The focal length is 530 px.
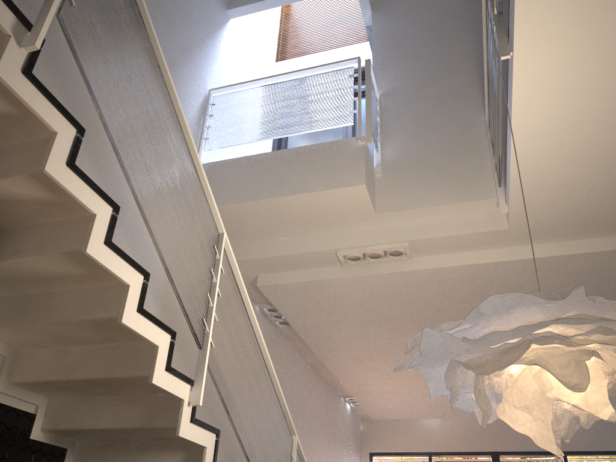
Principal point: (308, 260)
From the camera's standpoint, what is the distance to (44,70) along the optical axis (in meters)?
3.18

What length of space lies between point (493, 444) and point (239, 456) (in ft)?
19.9

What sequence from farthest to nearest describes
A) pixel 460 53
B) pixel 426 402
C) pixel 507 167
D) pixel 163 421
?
pixel 426 402
pixel 460 53
pixel 507 167
pixel 163 421

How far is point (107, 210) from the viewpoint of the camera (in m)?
2.19

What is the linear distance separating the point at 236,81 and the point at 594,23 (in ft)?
13.7

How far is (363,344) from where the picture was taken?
6539 mm

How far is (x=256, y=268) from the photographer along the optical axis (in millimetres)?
5186

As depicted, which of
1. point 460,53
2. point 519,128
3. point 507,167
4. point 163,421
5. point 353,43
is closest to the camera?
point 163,421

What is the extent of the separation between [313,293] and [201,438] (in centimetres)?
274

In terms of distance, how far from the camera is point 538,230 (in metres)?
4.38

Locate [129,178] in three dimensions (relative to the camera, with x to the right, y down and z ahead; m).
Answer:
(-0.76, -0.35, 2.27)

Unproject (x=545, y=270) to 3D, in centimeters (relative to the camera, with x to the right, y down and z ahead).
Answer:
(210, 9, 471)

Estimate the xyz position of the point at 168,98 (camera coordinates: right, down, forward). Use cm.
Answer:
(-70, -81, 266)

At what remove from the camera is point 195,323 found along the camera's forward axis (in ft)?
8.79

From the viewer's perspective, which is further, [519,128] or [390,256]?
[390,256]

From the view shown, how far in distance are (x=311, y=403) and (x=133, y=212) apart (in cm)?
450

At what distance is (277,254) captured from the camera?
4.96m

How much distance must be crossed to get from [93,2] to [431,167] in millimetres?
3202

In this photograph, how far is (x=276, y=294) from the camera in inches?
212

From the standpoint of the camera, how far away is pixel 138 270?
2.34 m

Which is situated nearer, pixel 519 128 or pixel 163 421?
pixel 163 421

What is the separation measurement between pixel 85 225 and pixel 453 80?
159 inches

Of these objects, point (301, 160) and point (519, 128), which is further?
point (301, 160)
